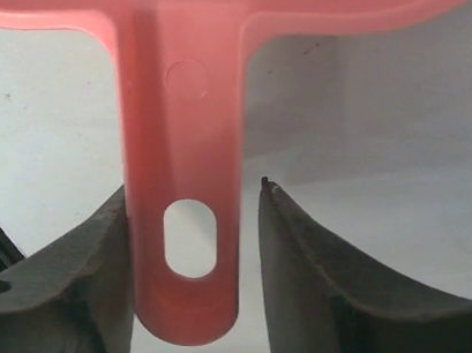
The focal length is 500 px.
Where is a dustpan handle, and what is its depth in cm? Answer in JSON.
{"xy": [175, 50], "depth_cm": 9.8}
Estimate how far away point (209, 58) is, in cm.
9.8
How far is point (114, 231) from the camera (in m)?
0.102
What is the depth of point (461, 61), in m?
0.128
